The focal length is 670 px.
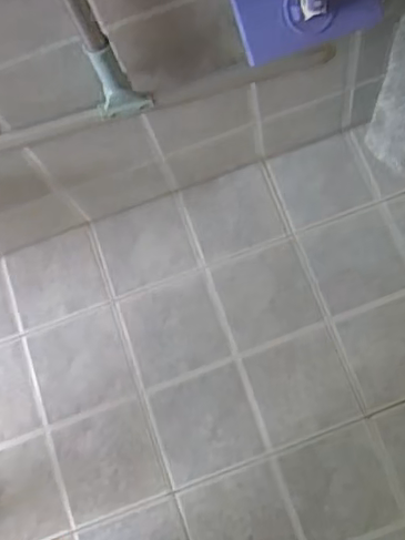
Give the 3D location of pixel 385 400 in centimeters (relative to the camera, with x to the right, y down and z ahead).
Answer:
(26.3, 18.8, 95.2)

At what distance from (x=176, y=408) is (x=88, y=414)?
0.128 m

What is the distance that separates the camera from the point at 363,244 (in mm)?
1026

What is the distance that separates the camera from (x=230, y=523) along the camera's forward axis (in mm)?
926

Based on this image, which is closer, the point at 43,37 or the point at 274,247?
the point at 43,37

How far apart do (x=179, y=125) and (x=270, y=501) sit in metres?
0.526

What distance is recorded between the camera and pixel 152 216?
1.070m

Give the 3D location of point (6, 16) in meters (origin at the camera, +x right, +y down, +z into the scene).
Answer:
(-0.177, -0.231, 0.628)

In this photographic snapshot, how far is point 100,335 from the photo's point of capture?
3.383 feet

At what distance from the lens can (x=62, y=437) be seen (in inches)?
38.91

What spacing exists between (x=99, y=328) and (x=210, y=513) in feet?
1.027

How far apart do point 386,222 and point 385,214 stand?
0.041 ft

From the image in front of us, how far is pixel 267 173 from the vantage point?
1.071 meters

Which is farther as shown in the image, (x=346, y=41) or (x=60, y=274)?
(x=60, y=274)

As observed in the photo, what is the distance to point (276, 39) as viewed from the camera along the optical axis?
0.720 m

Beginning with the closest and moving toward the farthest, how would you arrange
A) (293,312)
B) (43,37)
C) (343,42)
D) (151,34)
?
(43,37) < (151,34) < (343,42) < (293,312)

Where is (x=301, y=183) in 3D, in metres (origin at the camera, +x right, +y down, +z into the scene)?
(0.161, -0.140, 1.081)

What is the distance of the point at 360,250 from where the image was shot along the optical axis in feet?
3.361

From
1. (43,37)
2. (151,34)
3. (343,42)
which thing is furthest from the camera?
(343,42)

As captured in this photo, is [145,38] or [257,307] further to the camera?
[257,307]

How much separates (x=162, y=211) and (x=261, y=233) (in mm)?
161

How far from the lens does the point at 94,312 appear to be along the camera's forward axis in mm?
1039

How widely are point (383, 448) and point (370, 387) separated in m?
0.086
